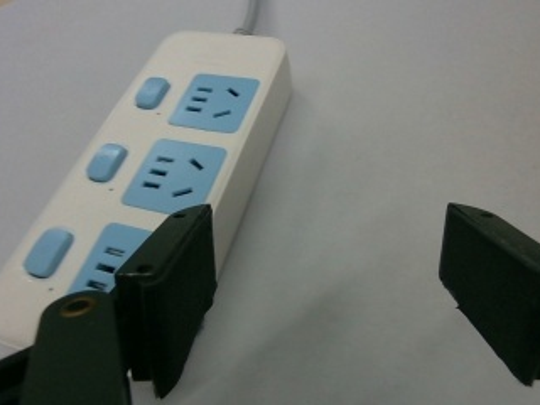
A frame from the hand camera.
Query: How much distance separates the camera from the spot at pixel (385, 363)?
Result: 5.1 inches
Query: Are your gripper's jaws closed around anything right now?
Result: No, they're open and empty.
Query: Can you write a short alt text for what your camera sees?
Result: A white power strip with blue sockets and switches lies on a pale surface, beyond a robot's open black gripper.
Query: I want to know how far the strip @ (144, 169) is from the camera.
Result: 6.1 inches
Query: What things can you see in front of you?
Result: I can see a white and blue power strip with a grey cord, a pale surface, and my own black gripper jaws.
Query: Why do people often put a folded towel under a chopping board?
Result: To stop it slipping.
